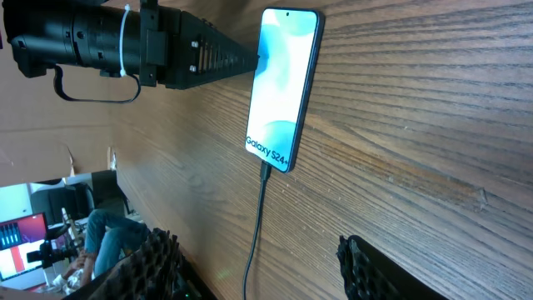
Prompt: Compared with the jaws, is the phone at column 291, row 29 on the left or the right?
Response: right

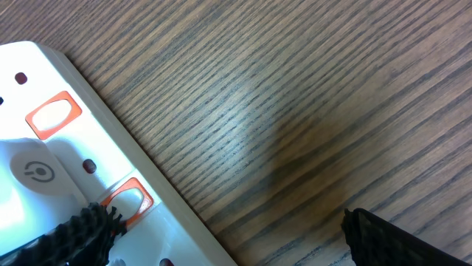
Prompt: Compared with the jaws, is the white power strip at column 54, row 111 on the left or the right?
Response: left

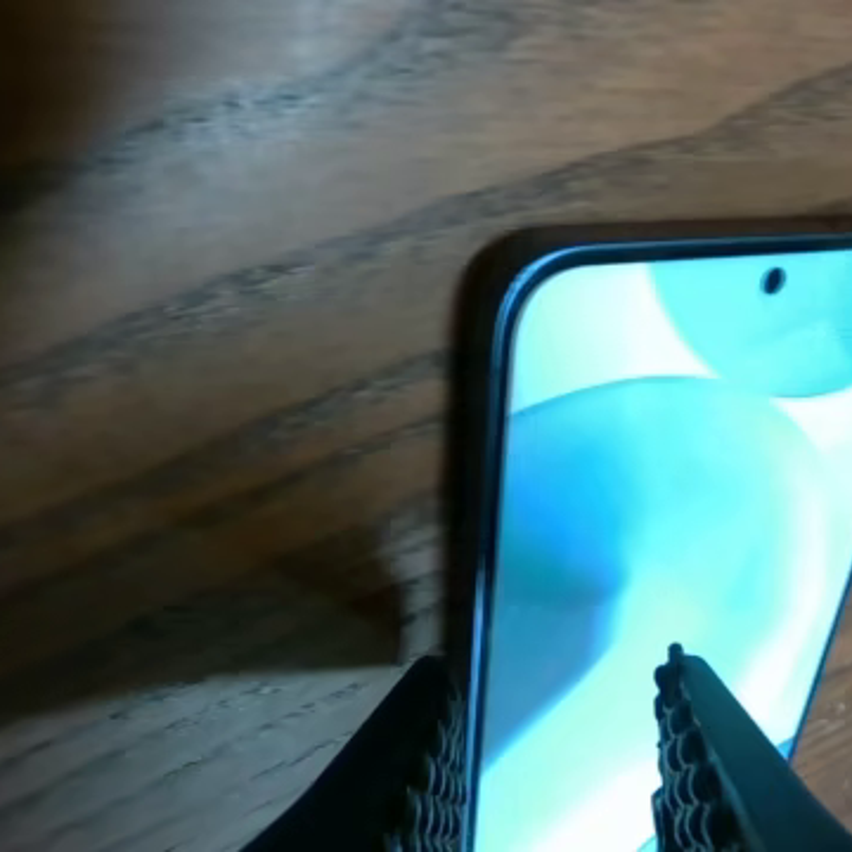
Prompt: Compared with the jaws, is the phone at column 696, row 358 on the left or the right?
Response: right

